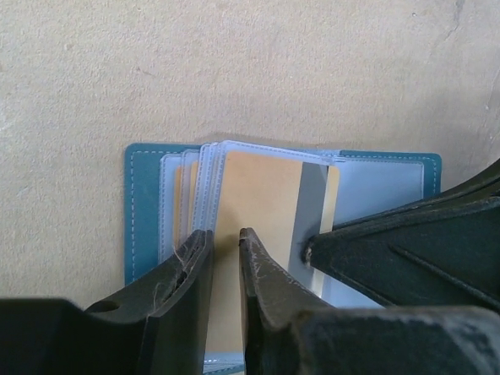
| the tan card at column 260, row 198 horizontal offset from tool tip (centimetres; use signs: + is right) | 1.5 |
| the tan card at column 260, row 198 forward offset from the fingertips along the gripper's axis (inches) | 0.8 |
